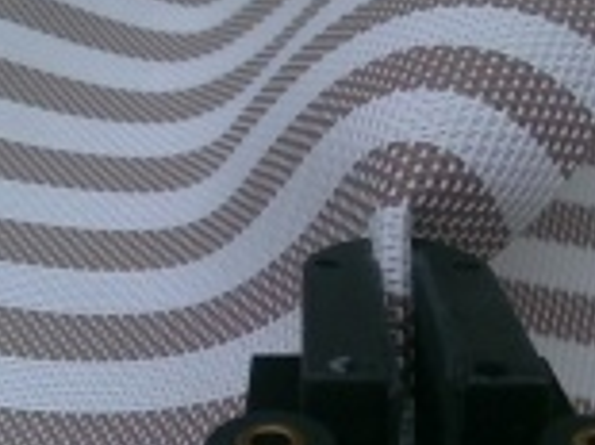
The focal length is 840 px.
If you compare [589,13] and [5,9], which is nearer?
[589,13]

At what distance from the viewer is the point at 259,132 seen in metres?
0.18

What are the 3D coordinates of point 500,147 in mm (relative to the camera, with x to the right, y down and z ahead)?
(30, -11, 124)

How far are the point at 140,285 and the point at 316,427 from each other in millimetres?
116

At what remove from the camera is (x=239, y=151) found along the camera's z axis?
18.6cm

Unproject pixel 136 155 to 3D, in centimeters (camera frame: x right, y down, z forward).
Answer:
(-3.9, -1.6, 20.3)

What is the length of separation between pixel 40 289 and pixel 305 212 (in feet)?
0.21

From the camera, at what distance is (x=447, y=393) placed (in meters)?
0.07

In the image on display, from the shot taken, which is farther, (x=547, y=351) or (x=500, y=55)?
(x=547, y=351)

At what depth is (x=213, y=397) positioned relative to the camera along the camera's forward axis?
0.16 metres

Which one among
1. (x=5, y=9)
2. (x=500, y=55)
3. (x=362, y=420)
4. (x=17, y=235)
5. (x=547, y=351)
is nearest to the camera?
(x=362, y=420)

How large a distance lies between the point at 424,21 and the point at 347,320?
0.09m

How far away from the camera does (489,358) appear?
75 mm

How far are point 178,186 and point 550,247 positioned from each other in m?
0.09

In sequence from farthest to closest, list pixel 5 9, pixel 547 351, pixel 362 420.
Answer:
1. pixel 5 9
2. pixel 547 351
3. pixel 362 420

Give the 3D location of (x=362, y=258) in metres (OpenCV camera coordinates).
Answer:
(0.008, 0.004, 0.102)

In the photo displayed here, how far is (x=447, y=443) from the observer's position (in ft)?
0.24

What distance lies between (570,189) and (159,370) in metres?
0.10

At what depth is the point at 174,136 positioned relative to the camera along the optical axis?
0.20 meters

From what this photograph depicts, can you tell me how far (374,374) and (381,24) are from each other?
10.0 cm

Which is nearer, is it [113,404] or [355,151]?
[355,151]

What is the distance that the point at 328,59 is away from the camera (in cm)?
16.5

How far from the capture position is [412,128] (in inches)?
4.90
